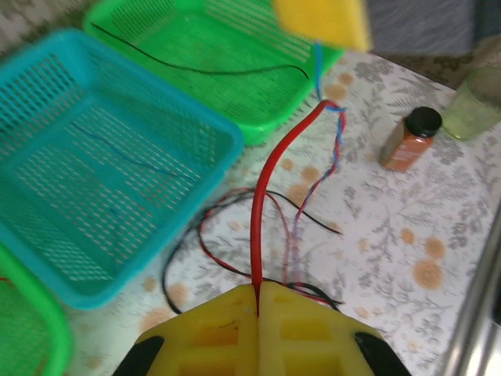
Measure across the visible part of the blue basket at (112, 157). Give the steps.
Actual size ≈ 26.5 cm
Opposite edges: (11, 249), (151, 74)
Size in pixels = sqrt((151 - 11)^2 + (249 - 74)^2) = 224 px
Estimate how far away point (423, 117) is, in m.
0.390
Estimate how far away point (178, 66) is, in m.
0.555
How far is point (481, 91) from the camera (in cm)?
47.0
